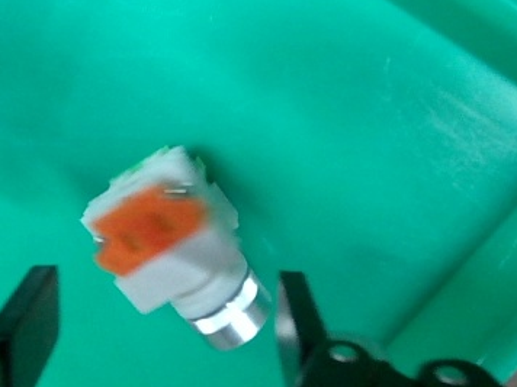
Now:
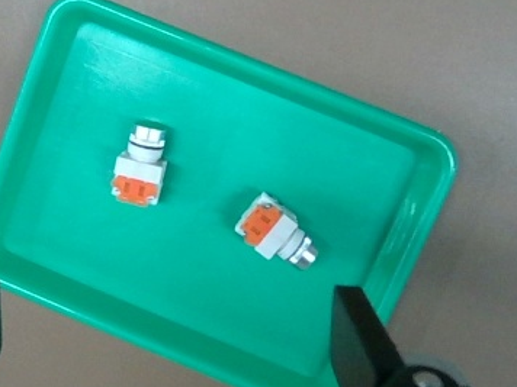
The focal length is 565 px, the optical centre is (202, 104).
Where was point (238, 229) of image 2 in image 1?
[88, 226]
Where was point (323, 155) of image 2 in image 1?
[329, 86]
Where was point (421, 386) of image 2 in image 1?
on the gripper
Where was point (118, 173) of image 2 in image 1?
out of view
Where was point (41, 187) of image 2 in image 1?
out of view
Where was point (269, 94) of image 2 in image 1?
out of view
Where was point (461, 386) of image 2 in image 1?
on the gripper
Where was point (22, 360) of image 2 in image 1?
out of view
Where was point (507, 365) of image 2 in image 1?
out of view
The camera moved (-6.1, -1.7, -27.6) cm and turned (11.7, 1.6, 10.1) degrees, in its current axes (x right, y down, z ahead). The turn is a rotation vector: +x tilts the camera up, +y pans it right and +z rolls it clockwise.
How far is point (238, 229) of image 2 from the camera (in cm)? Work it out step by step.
In image 1: (88, 226)
Lens distortion: small
Corrected for the turn = (88, 226) rotated by (-11.7, -1.6, -10.1) degrees = (98, 376)
Parallax in y = 376 - 229 = 147 px
Pixels from centre = 376 - 104 = 272 px
Depth = (focal length * move down - pixels from centre * move ahead) / parallax = (565 * (-1.7) - 272 * (-27.6)) / 147 = (-960.5 - (-7507.2)) / 147 = 6546.7 / 147 = 44.5 cm
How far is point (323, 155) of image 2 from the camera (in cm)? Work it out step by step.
In image 1: (329, 86)
Lens distortion: small
Corrected for the turn = (329, 86) rotated by (-11.7, -1.6, -10.1) degrees = (319, 181)
Parallax in y = 181 - 155 = 26 px
Pixels from centre = 181 - 104 = 77 px
Depth = (focal length * move down - pixels from centre * move ahead) / parallax = (565 * (-1.7) - 77 * (-27.6)) / 26 = (-960.5 - (-2125.2)) / 26 = 1164.7 / 26 = 44.8 cm
